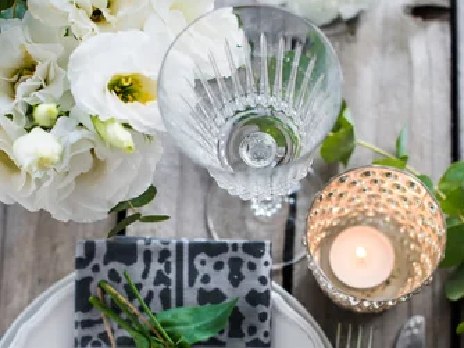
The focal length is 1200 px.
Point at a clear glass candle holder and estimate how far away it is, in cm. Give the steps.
Location: (388, 236)
Opposite edges: (341, 305), (407, 172)
Apparent size = sqrt((407 - 341)**2 + (305 - 172)**2) = 148 px
Real size ~ 9.0 cm
Depth = focal length * real size / apparent size = 1200 * 9.0 / 148 = 73.0 cm
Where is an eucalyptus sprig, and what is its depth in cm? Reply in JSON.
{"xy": [463, 257], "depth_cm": 72.1}
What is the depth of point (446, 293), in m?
0.73
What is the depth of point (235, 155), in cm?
68.4
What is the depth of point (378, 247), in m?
0.73
